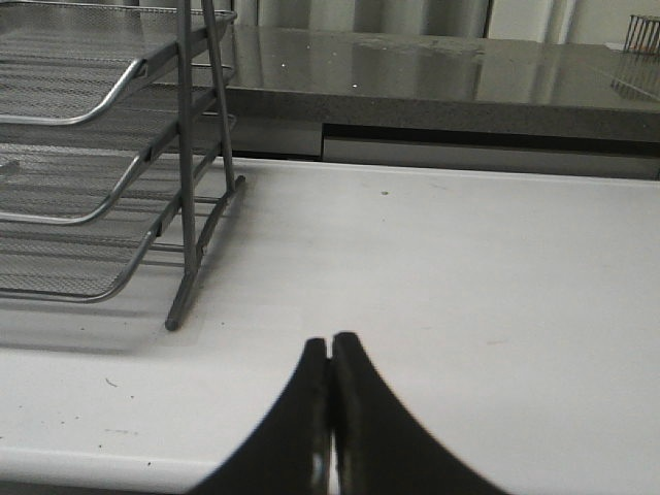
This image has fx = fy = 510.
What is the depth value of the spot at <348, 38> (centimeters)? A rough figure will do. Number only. 106
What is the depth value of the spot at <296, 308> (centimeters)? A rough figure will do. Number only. 41
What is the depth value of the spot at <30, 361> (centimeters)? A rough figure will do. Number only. 35
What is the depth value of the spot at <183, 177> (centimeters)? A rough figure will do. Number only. 40
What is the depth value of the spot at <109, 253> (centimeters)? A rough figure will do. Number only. 46
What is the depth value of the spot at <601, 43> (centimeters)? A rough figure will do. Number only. 114
